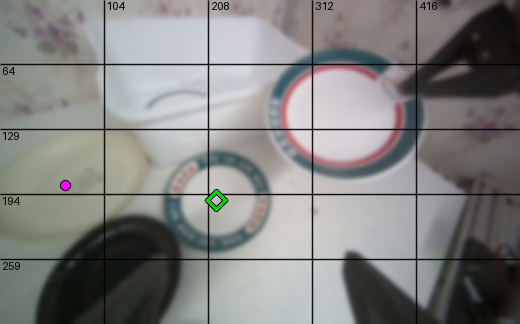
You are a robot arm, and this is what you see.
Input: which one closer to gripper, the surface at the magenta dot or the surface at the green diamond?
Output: the surface at the green diamond
